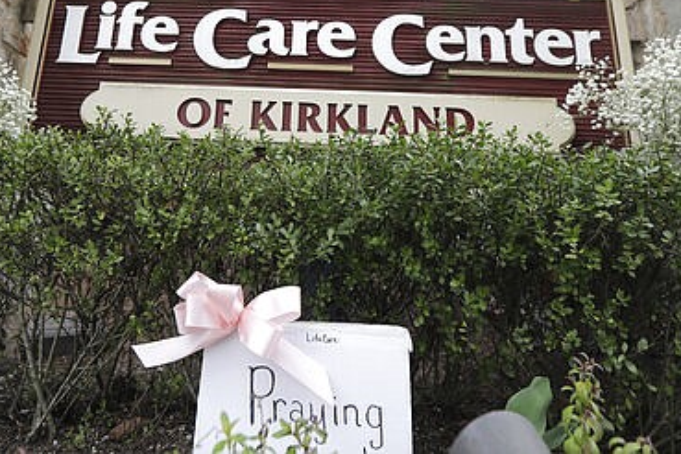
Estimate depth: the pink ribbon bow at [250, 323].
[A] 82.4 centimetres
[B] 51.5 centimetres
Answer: A
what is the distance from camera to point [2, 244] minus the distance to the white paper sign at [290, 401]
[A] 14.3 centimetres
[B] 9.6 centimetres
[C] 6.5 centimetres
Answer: A
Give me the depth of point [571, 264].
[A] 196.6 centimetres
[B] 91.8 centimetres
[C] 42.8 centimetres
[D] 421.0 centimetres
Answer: B
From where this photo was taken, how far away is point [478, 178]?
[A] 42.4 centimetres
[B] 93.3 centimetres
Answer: B
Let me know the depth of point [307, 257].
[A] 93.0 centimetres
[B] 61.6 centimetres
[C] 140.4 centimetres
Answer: A
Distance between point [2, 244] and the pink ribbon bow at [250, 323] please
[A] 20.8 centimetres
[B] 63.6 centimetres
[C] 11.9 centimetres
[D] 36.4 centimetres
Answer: D
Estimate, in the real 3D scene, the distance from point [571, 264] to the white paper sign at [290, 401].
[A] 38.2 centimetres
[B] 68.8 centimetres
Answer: A
